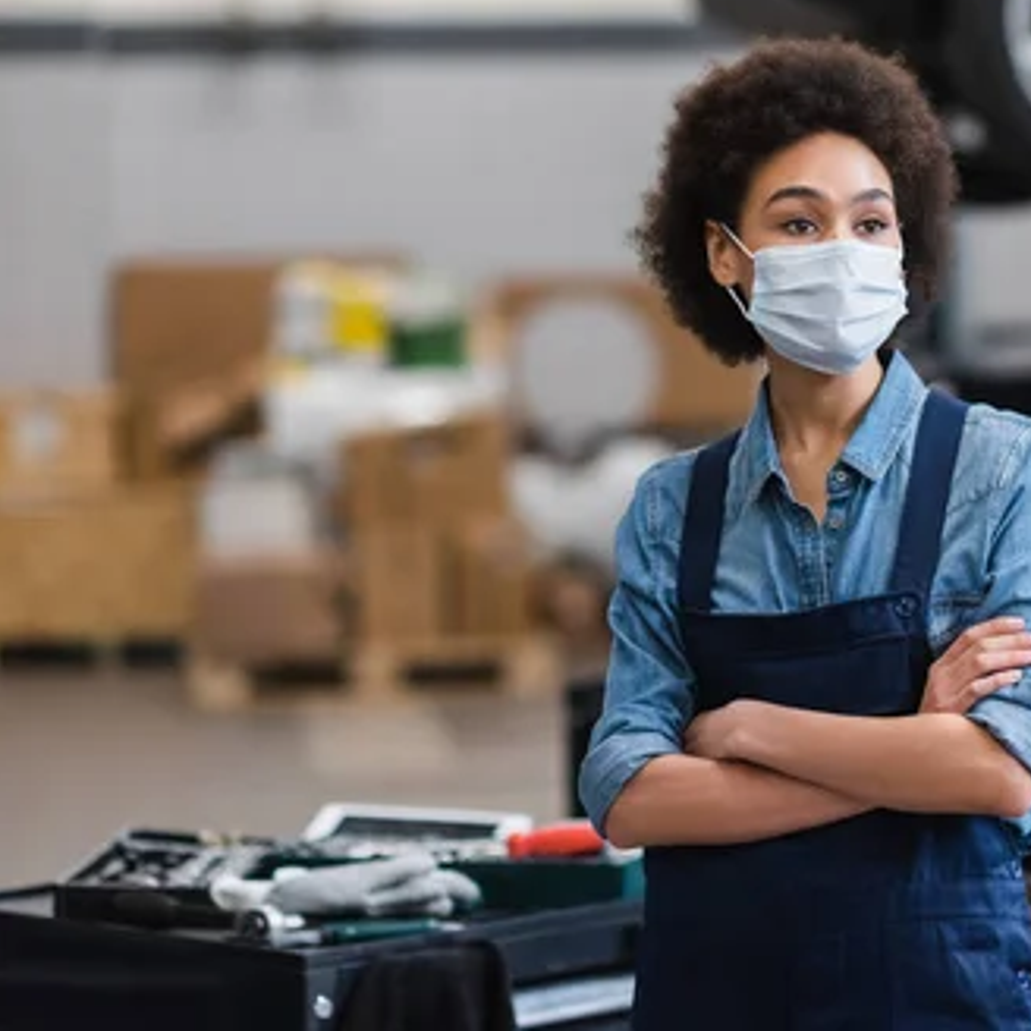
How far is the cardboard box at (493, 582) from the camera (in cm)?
943.0
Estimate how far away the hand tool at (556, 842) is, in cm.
371.9
